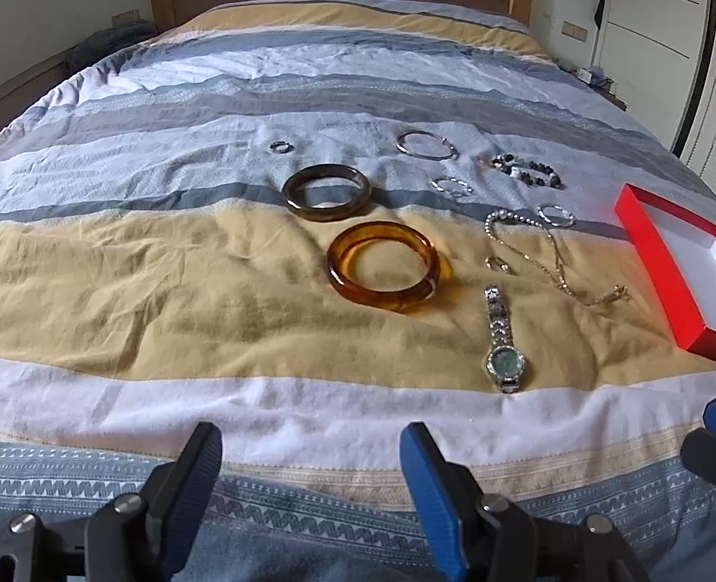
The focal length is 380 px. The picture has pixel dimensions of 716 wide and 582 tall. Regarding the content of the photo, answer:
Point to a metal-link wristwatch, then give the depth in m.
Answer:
[502, 339], 0.227 m

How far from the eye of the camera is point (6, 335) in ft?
0.644

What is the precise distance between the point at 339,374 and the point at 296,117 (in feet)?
1.199

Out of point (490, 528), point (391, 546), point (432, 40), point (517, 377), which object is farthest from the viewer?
point (432, 40)

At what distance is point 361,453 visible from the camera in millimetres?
164

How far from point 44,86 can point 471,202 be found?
1.938 meters

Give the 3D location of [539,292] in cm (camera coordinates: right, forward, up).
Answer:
(13.3, 25.4, 0.1)

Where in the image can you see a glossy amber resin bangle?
(382, 267)

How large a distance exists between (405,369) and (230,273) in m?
0.129

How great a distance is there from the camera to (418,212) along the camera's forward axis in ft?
1.019

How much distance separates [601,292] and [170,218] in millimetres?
369

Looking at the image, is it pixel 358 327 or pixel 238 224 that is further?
pixel 238 224

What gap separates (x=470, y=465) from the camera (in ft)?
0.528

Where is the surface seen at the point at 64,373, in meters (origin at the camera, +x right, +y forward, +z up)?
(-0.184, 0.182, -0.048)

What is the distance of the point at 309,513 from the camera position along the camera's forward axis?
5.37 inches

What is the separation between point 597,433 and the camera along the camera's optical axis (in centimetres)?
17.8

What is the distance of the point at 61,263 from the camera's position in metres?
0.248

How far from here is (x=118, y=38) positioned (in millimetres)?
1245

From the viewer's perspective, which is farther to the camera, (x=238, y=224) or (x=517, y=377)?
(x=238, y=224)
